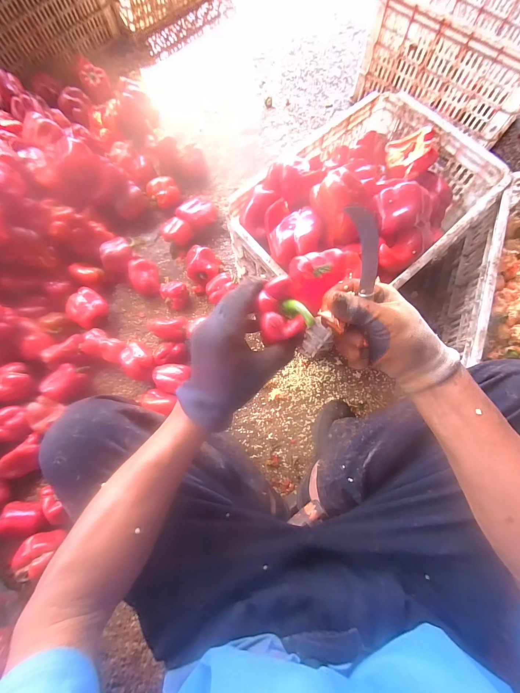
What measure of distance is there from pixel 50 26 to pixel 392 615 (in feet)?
5.621

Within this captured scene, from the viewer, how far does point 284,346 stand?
0.962ft

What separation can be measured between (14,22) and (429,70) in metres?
1.249

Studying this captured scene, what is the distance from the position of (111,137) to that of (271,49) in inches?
26.37

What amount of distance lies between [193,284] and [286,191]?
378 mm

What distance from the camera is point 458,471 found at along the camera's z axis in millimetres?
307

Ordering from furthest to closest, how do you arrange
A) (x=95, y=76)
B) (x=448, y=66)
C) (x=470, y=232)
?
(x=95, y=76) → (x=448, y=66) → (x=470, y=232)

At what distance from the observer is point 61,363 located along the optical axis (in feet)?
2.399

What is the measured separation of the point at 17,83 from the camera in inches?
35.02

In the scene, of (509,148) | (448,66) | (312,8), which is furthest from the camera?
(312,8)

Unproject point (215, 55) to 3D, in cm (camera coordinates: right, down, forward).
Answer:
(-16.5, -107.4, 103.5)

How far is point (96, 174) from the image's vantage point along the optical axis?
742mm

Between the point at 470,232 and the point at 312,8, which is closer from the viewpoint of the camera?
the point at 470,232

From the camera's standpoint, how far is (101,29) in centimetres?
101.2

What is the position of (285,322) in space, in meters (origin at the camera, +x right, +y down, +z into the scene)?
(0.026, -0.025, 0.291)

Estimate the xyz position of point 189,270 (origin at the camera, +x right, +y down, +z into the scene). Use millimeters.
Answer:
(-183, -199, 731)

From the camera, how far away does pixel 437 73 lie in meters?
0.739

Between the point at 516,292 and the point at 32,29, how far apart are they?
157.1cm

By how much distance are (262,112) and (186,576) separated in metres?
1.234

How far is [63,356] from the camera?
0.722 meters

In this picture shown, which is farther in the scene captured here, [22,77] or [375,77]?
[22,77]

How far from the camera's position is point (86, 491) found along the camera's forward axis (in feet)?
1.061

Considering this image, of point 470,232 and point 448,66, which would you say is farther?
point 448,66
